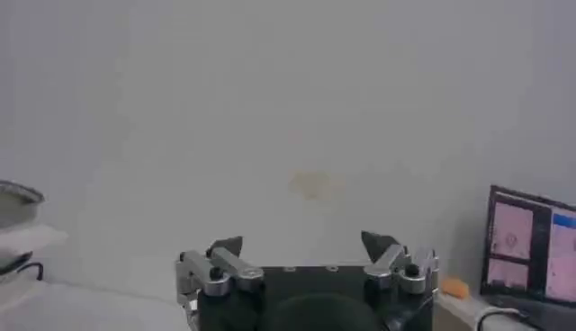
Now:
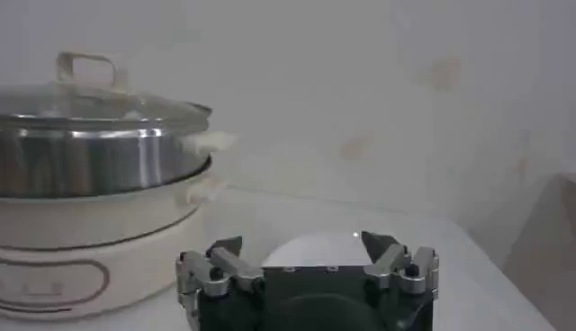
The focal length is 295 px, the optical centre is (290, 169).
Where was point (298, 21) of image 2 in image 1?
[183, 119]
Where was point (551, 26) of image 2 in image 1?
[390, 158]
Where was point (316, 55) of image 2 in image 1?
[197, 152]
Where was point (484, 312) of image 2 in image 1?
out of view
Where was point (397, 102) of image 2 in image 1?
[271, 205]
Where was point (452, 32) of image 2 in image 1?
[319, 151]
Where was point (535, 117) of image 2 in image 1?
[386, 229]
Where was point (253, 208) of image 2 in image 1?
[95, 314]
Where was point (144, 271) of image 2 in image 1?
out of view
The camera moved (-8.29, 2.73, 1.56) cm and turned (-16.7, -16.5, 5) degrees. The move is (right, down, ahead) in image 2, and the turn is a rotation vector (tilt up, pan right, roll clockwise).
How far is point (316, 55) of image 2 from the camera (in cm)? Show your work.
In image 1: (197, 152)
Lens distortion: small
Corrected for the turn = (197, 152) rotated by (16.7, 16.5, -5) degrees = (278, 69)
Shift in x = 278 - 316 = -38 px
Pixels from centre = 278 - 290 = -12 px
Depth = (focal length × move right - pixels from centre × move ahead) / shift = (295 × (-8.29) - (-12) × 1.56) / (-38) = (-2445.55 - (-18.72)) / (-38) = -2426.83 / (-38) = 63.9 cm
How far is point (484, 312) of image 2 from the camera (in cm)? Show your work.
In image 1: out of view, so can't triangulate
Depth ≈ 39.1 cm
